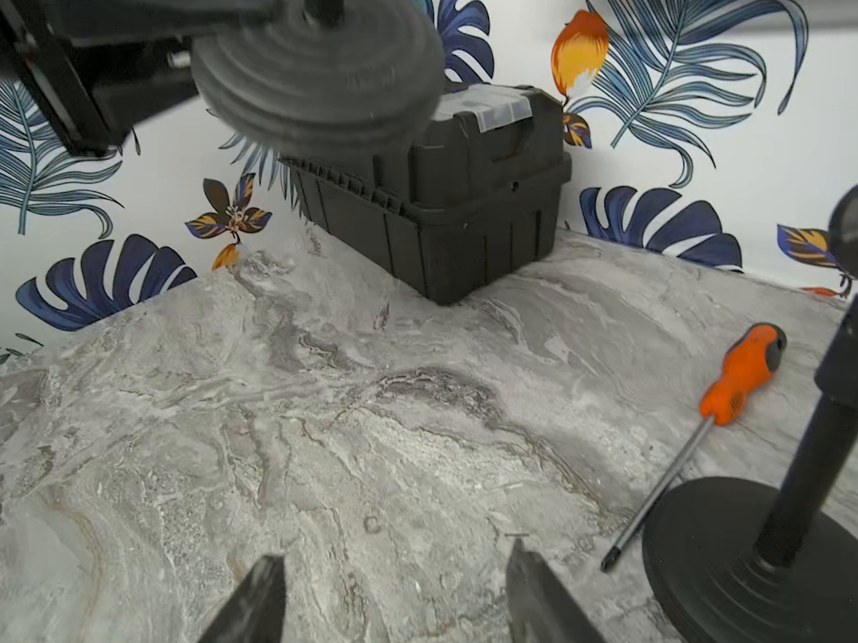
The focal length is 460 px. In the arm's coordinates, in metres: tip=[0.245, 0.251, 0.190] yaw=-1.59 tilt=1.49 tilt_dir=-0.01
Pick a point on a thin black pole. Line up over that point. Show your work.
Thin black pole: at (837, 424)
Where the gripper would land: below the image
Offset right in the image ≈ 0.173 m
Offset up in the image ≈ 0.088 m
Image right, in the arm's axes = (cos(yaw), sin(yaw)) = (cos(-1.59), sin(-1.59)) = (-0.019, -1.000)
Image up, in the arm's axes = (-sin(yaw), cos(yaw)) = (1.000, -0.019)
Move = offset right × image right + offset up × image up = 0.173 × (-0.019, -1.000) + 0.088 × (1.000, -0.019) = (0.085, -0.175) m
Goal = tip + move = (0.245, 0.251) + (0.085, -0.175) = (0.330, 0.076) m
Distance to move = √(0.085² + (-0.175)²) = 0.195 m
Lined up to begin with (within 0.02 m)? 0.195 ≥ 0.02, so no
